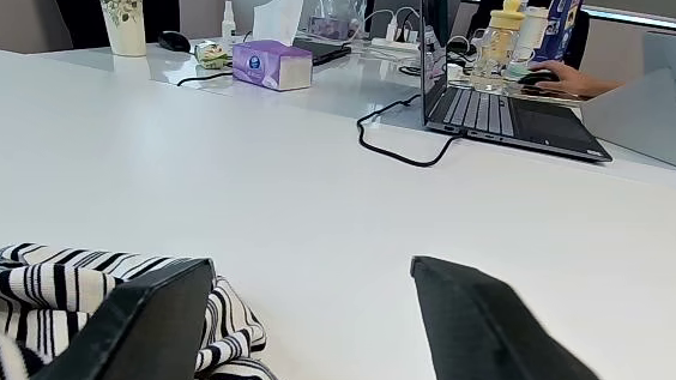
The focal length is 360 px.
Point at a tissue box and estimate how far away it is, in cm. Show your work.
Position in the image: (266, 64)
Edges: (233, 65), (312, 65)
Size in the image = 312 − 233 = 79 px
Actual size ≈ 14.5 cm
Distance from the camera = focal length × actual size ÷ size in the image = 360 × 14.5 ÷ 79 = 66.1 cm
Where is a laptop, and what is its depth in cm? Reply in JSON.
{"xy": [538, 126], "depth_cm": 58.5}
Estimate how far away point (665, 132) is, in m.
0.527
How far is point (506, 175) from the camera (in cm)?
42.3
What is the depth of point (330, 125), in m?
0.517
